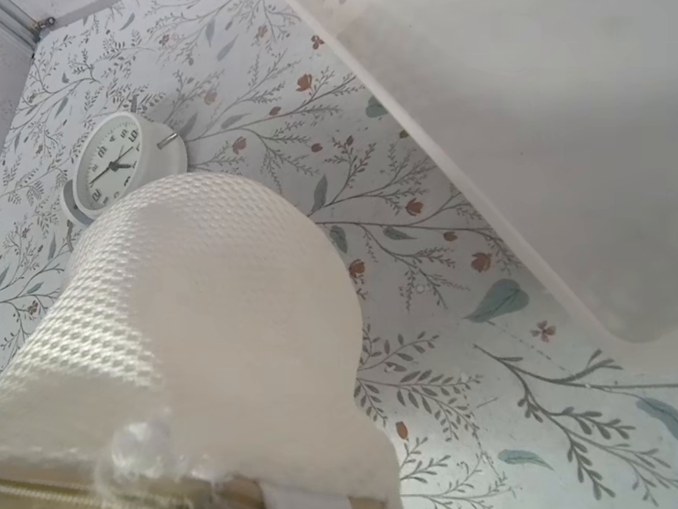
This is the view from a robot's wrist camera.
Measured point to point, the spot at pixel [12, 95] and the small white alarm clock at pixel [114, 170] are 18 inches apart.
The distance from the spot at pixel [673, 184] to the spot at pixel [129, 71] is 20 inches.
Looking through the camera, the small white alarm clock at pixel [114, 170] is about 18 inches away.
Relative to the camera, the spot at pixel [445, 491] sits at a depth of 12 inches.
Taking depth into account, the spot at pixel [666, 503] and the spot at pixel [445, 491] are 4 inches apart.
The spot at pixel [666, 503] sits 11 inches from the camera.
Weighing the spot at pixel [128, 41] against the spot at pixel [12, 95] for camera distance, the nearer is the spot at pixel [128, 41].
